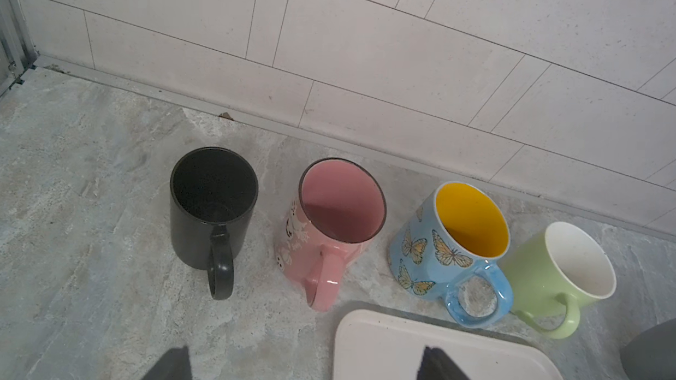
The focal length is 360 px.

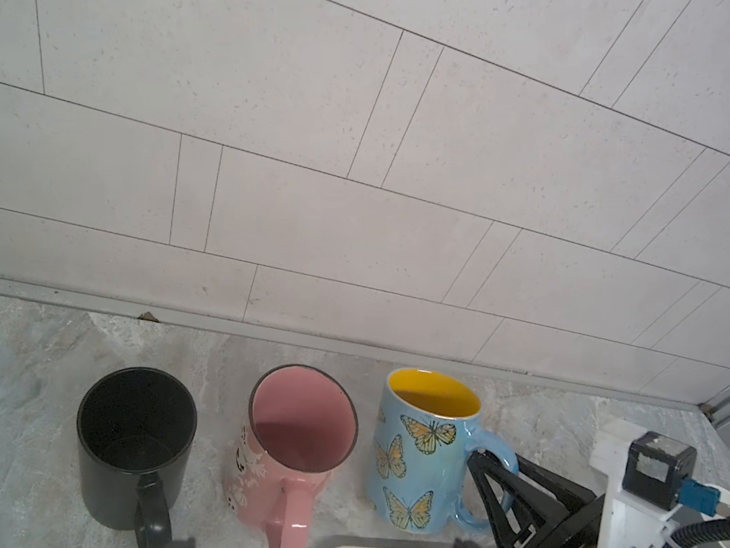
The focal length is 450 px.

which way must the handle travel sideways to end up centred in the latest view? right
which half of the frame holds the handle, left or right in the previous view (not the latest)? left
